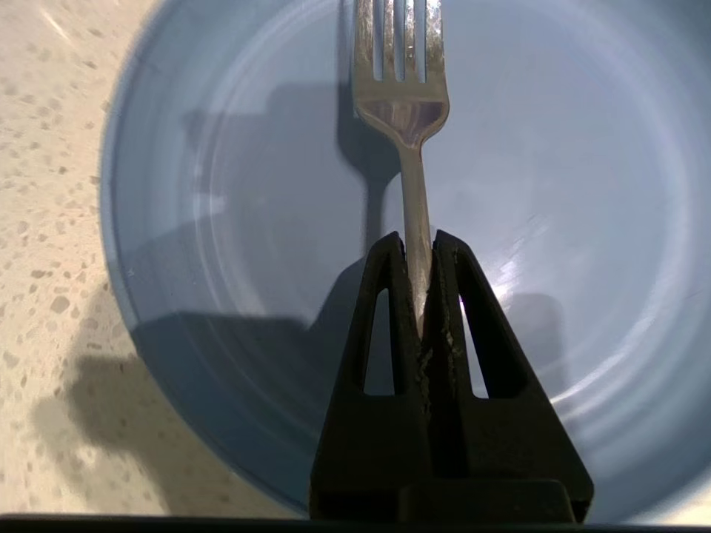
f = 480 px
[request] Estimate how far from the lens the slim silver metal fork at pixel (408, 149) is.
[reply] It's roughly 5 inches from the lens.
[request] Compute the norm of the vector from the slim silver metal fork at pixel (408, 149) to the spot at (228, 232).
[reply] Best guess: 2 inches.
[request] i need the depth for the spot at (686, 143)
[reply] The spot at (686, 143) sits about 6 inches away.
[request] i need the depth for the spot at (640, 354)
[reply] 5 inches.
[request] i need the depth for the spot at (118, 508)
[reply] The camera is 5 inches from the spot at (118, 508).
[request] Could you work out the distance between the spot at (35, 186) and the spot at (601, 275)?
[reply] approx 7 inches
